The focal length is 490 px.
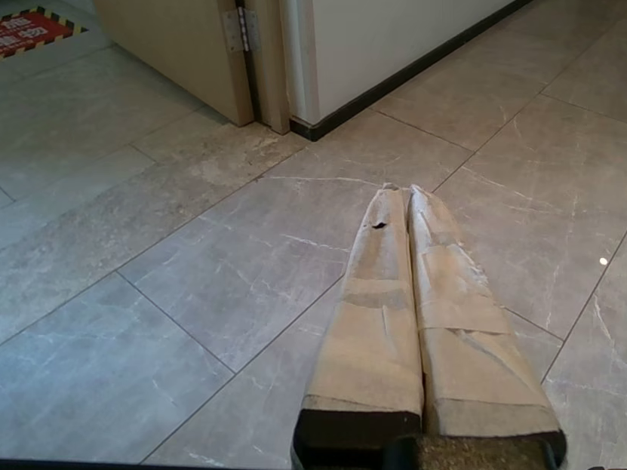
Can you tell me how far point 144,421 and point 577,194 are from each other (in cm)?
102.4

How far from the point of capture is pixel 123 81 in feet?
5.367

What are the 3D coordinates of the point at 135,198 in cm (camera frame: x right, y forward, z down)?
(-41.9, 119.5, -8.6)

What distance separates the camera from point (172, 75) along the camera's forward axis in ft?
5.158

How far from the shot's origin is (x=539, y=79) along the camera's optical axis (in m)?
1.523

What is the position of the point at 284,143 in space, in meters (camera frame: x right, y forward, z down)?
(-0.079, 1.331, -0.246)

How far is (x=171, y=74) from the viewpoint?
5.137 feet

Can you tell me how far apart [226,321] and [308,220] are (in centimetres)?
30.2

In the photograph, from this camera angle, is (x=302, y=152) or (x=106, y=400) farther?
(x=302, y=152)

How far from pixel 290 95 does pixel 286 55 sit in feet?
0.358

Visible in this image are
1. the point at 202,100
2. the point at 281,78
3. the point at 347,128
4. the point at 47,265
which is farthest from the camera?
the point at 202,100

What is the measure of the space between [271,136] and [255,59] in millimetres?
205

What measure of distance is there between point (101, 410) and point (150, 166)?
26.15 inches

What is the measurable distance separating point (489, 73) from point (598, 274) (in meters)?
0.874

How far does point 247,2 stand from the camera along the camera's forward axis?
1157 millimetres

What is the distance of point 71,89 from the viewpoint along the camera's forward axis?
1.617m

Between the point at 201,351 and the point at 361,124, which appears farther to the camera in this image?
the point at 361,124

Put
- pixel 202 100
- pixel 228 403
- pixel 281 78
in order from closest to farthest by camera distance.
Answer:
pixel 228 403 < pixel 281 78 < pixel 202 100

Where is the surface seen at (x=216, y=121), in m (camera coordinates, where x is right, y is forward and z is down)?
(-0.275, 1.426, -0.324)

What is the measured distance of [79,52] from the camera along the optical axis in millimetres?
1830

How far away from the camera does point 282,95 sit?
4.242 feet

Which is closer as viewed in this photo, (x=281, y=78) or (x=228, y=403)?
(x=228, y=403)

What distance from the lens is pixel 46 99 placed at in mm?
1575
